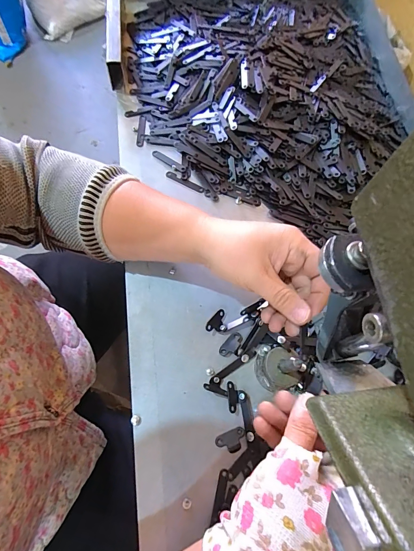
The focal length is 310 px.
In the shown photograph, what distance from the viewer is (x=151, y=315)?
332 millimetres

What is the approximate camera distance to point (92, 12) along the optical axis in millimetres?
1604

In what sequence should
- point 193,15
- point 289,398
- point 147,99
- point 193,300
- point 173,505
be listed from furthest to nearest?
point 193,15 > point 147,99 > point 193,300 > point 173,505 > point 289,398

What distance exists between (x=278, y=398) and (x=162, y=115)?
385mm

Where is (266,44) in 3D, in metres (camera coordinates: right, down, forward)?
(0.087, -0.335, 0.472)

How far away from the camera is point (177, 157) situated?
407mm

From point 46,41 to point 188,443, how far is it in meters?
1.997

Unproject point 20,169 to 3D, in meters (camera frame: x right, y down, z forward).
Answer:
(-0.174, -0.098, 0.298)

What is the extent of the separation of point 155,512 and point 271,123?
0.453m

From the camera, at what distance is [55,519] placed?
337mm

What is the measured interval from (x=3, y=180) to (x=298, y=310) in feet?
0.919

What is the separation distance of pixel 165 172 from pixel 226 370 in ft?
0.836

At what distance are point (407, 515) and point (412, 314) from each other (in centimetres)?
6.7

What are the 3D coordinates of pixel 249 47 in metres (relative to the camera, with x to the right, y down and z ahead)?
(0.061, -0.328, 0.468)

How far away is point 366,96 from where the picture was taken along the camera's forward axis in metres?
0.443

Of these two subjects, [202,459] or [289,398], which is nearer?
[289,398]

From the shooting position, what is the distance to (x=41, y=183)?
300 mm

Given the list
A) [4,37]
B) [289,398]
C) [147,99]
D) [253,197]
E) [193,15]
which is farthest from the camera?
[4,37]

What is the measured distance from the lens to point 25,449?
24.8 centimetres

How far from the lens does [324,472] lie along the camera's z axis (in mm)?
200

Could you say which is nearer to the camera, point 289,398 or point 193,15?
point 289,398

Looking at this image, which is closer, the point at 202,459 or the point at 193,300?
the point at 202,459

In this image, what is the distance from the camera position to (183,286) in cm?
34.5
